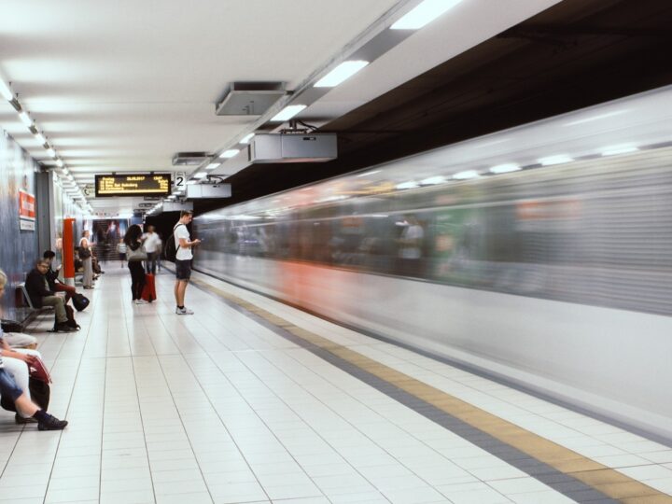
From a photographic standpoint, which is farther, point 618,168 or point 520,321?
point 520,321

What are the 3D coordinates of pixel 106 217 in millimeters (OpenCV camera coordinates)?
(-15149, -2252, 50562)

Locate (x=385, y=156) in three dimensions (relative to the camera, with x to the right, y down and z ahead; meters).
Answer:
(1.29, -2.47, 19.72)

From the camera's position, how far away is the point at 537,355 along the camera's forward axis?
595cm

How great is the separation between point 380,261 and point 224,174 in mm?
11492

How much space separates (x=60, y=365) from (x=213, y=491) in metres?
4.46

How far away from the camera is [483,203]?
700cm

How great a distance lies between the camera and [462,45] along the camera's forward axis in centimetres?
723

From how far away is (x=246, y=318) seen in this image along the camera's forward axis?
1164 centimetres

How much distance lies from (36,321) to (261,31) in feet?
24.5

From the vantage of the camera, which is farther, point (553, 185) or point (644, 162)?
point (553, 185)

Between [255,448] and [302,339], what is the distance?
4535mm

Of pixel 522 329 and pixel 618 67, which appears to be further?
pixel 618 67

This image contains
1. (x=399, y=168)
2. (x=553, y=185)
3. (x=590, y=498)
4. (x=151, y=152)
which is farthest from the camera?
(x=151, y=152)

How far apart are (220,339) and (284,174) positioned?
1689cm

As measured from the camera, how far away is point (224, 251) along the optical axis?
2341 cm

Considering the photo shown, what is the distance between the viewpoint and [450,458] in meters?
4.45

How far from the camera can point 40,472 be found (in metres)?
4.32

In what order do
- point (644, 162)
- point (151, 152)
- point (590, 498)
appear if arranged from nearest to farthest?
point (590, 498) < point (644, 162) < point (151, 152)

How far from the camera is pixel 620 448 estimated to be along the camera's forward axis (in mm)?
4547

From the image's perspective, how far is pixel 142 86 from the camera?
8680 mm

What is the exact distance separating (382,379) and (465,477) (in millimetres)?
2639

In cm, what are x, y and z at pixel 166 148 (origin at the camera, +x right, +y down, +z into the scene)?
(-323, -196, 1457)
